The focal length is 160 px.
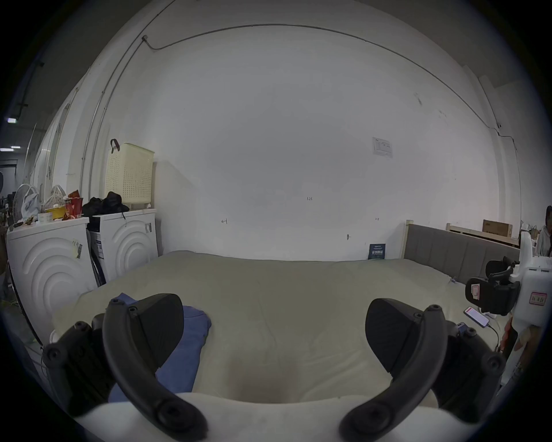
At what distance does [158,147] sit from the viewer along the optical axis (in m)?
1.157

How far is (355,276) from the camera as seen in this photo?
873 millimetres

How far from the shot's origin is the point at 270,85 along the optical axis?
110.3cm

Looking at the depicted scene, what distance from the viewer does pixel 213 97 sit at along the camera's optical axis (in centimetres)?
111.4

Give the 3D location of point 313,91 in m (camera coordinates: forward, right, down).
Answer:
(1.107, 0.328, -1.144)

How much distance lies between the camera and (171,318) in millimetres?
67

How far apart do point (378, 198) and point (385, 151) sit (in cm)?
44.9

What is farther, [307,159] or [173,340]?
[307,159]

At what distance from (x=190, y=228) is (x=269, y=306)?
97.0cm

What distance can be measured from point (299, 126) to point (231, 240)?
41.39 inches

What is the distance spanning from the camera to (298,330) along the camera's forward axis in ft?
1.520

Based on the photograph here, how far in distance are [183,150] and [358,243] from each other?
5.496ft

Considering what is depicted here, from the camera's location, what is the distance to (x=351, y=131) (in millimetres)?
1146

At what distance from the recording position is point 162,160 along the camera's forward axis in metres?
1.170

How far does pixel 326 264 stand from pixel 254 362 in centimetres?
88.8

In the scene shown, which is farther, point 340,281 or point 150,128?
point 150,128

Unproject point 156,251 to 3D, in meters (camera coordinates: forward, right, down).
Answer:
(1.109, -1.002, 0.249)

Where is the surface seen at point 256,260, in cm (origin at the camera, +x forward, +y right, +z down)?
(114.6, -14.4, 28.1)

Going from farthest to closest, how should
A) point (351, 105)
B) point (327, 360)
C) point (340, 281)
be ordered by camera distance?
1. point (351, 105)
2. point (340, 281)
3. point (327, 360)

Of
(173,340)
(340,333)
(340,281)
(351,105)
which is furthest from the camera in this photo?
(351,105)

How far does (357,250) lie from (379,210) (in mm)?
392

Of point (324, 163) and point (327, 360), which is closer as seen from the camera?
point (327, 360)

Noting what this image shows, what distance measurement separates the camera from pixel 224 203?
1.209m
